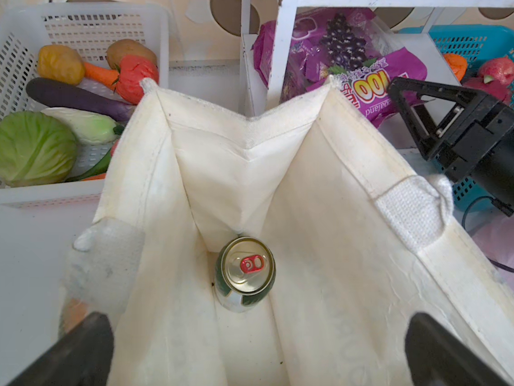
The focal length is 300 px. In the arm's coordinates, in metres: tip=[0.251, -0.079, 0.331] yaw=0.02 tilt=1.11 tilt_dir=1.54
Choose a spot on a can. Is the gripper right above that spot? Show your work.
Can: at (244, 263)
Where the gripper would land: (227, 380)
Error right in the picture ≈ 0.010 m
Error up in the picture ≈ 0.090 m
Picture right, in the arm's axes = (cos(yaw), sin(yaw)) = (cos(0.02), sin(0.02)) = (1.000, 0.020)
Picture up, in the arm's axes = (-sin(yaw), cos(yaw)) = (-0.020, 1.000)
Move = error right × picture right + error up × picture up = 0.010 × (1.000, 0.020) + 0.090 × (-0.020, 1.000) = (0.008, 0.090) m
New position = tip + move = (0.251, -0.079) + (0.008, 0.090) = (0.259, 0.011) m
Distance to move = √(0.008² + 0.090²) = 0.090 m
Lined up (within 0.02 m)? 0.090 ≥ 0.02, so no
